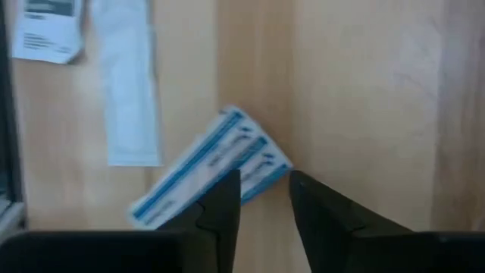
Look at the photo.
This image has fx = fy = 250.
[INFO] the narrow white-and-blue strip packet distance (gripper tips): 2.1 centimetres
